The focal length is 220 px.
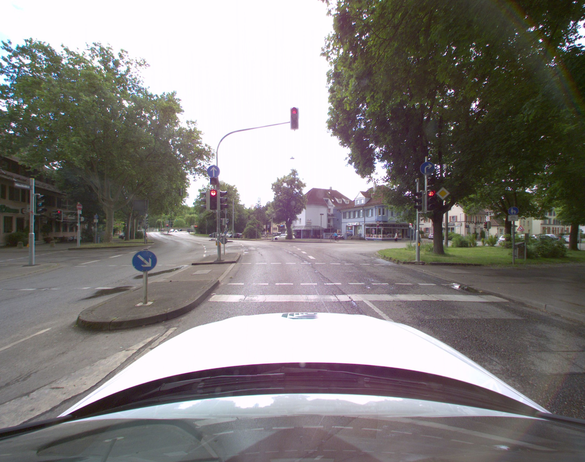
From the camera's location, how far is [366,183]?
1865 centimetres

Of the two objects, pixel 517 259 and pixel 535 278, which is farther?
pixel 517 259

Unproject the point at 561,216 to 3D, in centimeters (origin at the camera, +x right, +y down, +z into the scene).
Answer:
(2150, -103, 1777)

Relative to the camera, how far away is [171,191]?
31.3 meters

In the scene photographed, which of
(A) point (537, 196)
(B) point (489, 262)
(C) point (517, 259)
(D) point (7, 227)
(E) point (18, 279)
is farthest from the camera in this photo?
(A) point (537, 196)

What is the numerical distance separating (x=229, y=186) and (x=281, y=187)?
1604 inches

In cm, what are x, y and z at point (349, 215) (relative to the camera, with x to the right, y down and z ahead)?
(1250, -330, 5202)

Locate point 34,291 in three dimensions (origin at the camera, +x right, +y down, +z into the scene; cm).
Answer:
(-709, 164, 591)

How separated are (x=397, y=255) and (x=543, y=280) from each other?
6.65m

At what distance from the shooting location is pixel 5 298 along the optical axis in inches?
208

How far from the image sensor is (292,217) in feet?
128

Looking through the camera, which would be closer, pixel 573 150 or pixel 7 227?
pixel 573 150

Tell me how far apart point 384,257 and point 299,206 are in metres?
27.2

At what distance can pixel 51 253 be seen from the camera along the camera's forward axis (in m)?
16.5

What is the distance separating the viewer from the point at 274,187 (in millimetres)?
36120

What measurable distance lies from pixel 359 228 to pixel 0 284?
4833 cm

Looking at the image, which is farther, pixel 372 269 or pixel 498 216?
pixel 498 216

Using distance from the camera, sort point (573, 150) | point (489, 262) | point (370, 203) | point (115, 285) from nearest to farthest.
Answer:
point (115, 285), point (573, 150), point (489, 262), point (370, 203)

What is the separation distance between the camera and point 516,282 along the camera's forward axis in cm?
657

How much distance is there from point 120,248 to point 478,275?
27.0 m

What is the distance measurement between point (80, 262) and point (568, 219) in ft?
111

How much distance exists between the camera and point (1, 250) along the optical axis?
18.5 metres

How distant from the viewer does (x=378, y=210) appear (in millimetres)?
43595
